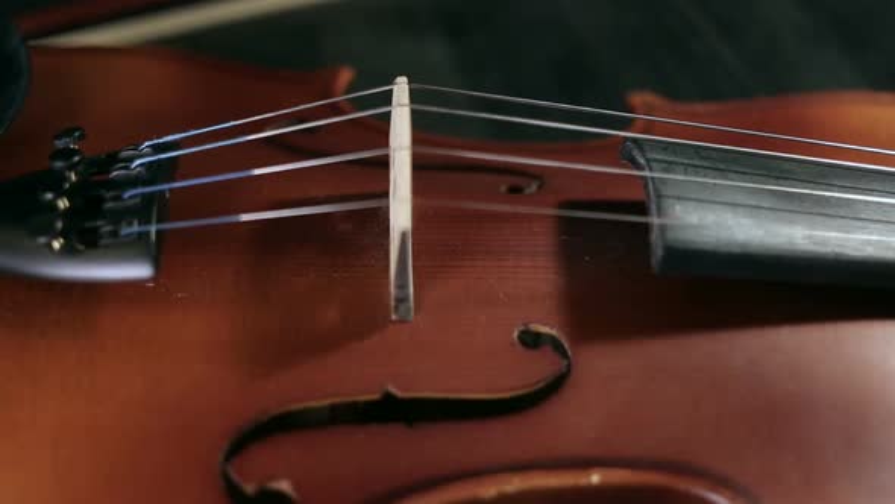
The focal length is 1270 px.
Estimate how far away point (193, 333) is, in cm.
24.0
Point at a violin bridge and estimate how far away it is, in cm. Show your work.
Location: (401, 202)
Opposite edges: (401, 78), (401, 321)
Size in pixels = 321 − 78 = 243 px
Actual size ≈ 4.5 cm
Depth = focal length × actual size / size in pixels = 1270 × 4.5 / 243 = 23.5 cm
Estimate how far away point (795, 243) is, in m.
0.238
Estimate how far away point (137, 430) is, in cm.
23.3
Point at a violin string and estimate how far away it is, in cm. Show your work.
Location: (384, 202)
Opposite edges: (120, 229), (671, 220)
Size in pixels = √((671 − 120)² + (229 − 220)²) = 551 px
Actual size ≈ 10.9 cm
Depth = focal length × actual size / size in pixels = 1270 × 10.9 / 551 = 25.1 cm
